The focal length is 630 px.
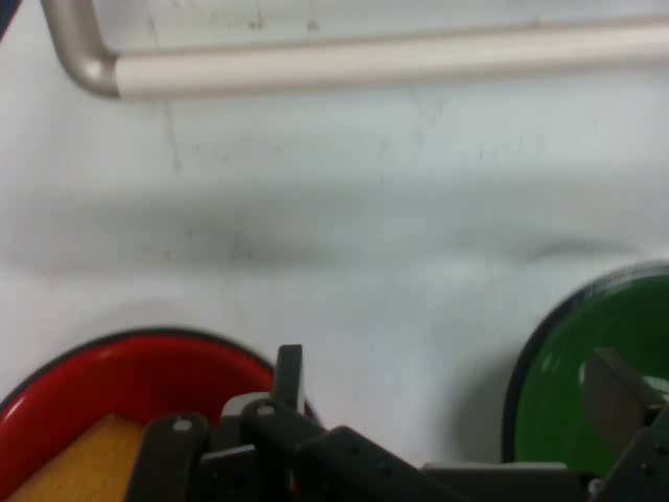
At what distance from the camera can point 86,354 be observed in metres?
0.261

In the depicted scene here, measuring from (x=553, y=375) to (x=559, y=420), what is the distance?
0.021 metres

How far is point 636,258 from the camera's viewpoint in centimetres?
33.1

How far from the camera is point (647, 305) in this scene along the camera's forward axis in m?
0.295

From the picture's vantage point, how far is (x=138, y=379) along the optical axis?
0.273 metres

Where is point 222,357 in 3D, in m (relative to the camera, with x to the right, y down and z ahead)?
(-0.046, 0.044, 0.260)

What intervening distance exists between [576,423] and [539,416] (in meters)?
0.018

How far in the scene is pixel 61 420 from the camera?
0.880 feet

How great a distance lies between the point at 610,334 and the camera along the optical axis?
0.298 meters

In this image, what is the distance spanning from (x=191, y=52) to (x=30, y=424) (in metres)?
0.163

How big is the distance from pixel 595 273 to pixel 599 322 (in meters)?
0.042

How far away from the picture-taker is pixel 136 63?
234mm

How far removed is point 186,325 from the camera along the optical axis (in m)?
0.326

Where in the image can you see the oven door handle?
[367, 62]

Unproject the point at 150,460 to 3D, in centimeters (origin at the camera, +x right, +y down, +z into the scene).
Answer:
(-3.1, 3.6, 10.8)
